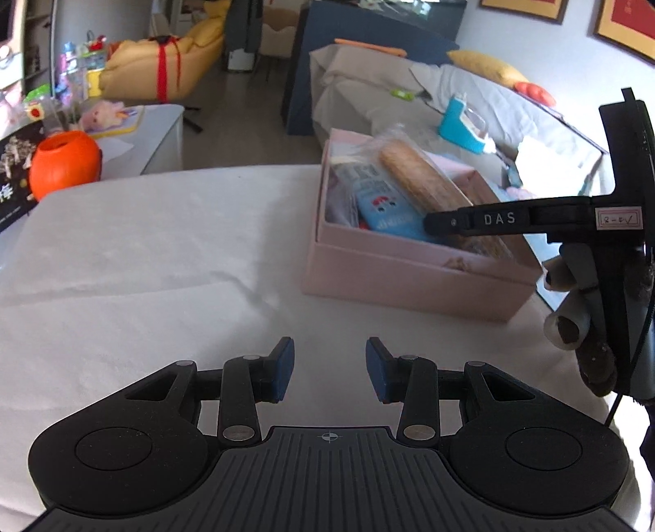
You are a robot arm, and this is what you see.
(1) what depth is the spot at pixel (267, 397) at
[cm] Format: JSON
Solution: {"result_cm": 9.2}
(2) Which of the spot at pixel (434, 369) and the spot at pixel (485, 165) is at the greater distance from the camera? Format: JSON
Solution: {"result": "spot at pixel (485, 165)"}
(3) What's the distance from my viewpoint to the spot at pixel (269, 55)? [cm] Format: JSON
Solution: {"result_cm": 238.3}
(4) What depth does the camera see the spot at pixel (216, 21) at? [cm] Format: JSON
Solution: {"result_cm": 120.5}
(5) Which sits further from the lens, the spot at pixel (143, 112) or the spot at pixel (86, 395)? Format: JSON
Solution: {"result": "spot at pixel (143, 112)"}
